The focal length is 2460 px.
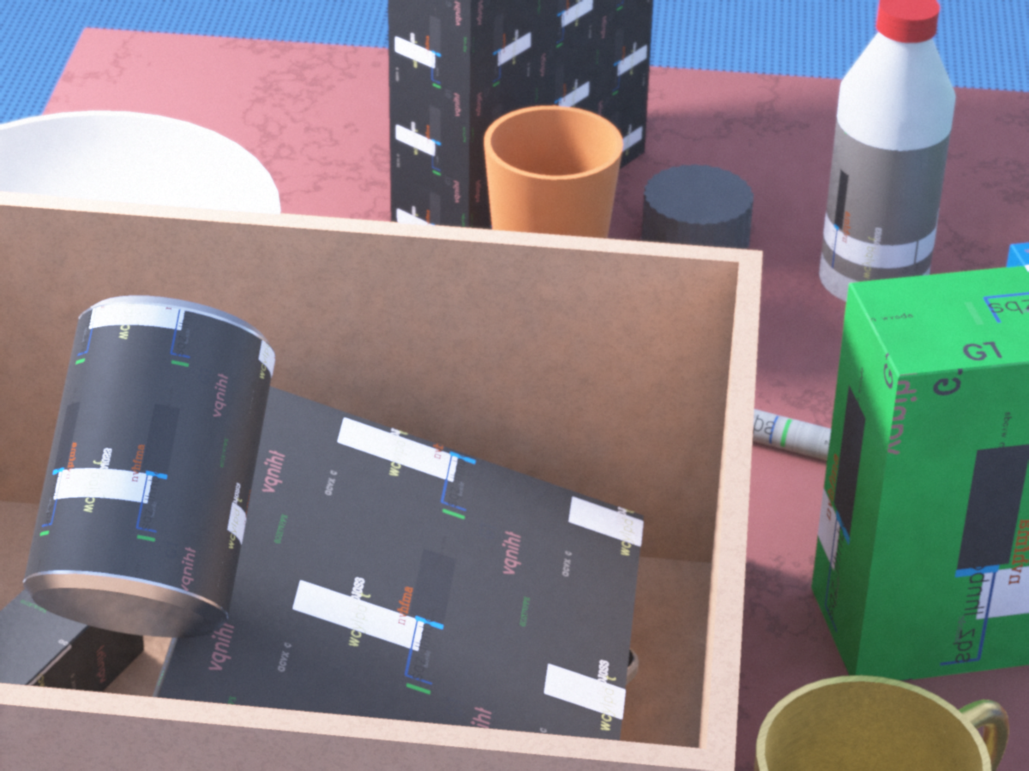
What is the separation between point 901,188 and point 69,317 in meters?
0.431

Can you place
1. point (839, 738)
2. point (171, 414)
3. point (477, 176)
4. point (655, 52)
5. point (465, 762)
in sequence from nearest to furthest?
point (465, 762)
point (171, 414)
point (839, 738)
point (477, 176)
point (655, 52)

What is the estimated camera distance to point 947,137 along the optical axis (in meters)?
1.245

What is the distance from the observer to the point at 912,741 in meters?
0.963

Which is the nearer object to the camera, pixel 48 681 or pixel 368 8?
pixel 48 681

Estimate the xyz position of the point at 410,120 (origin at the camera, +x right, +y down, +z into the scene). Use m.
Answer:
(-0.054, -0.138, 1.279)

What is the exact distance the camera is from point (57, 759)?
82.4 centimetres

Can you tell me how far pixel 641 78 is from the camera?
137.1 cm

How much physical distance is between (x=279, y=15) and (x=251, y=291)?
1.751m

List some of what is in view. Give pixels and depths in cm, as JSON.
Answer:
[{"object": "can", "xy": [151, 468], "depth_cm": 86.5}]

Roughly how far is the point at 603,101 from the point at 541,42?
84mm

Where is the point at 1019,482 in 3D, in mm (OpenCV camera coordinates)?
(207, 40, 1010)

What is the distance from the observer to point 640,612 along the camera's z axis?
1.097 meters

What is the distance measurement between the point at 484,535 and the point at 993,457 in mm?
210

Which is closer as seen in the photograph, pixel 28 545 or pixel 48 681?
pixel 48 681

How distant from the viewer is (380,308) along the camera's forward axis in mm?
1058

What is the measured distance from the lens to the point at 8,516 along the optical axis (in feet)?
3.743

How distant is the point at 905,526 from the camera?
3.321ft
